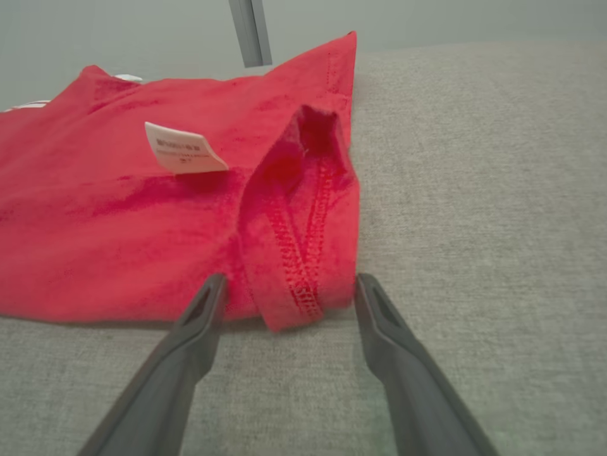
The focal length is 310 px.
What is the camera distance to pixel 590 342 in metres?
0.10

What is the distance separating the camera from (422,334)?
0.10m

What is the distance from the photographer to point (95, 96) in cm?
25.7

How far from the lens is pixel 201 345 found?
77 mm

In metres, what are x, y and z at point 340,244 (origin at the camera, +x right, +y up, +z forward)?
(0.013, -0.006, 0.111)

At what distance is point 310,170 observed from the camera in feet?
0.43

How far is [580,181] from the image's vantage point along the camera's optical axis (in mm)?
148

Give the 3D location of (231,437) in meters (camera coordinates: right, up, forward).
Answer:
(-0.022, -0.065, 0.090)

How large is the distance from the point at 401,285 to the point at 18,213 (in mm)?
196

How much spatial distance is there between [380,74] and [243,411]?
0.26 meters

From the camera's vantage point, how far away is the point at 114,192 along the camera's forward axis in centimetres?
15.3

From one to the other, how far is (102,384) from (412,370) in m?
0.10

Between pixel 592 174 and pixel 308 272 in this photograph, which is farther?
pixel 592 174

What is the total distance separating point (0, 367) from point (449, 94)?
28.3 cm

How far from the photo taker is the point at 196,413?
3.73 inches

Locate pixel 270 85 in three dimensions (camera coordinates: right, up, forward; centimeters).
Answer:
(-2.2, 9.2, 20.7)

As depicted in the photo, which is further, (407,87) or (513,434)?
(407,87)

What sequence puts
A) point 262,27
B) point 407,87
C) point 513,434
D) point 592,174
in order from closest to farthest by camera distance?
1. point 513,434
2. point 592,174
3. point 407,87
4. point 262,27

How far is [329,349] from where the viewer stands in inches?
4.11

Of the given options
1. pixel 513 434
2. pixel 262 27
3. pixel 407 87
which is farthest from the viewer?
pixel 262 27

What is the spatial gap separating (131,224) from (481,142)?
0.18 m

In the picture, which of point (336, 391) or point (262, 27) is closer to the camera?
point (336, 391)

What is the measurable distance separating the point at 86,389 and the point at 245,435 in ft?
0.20
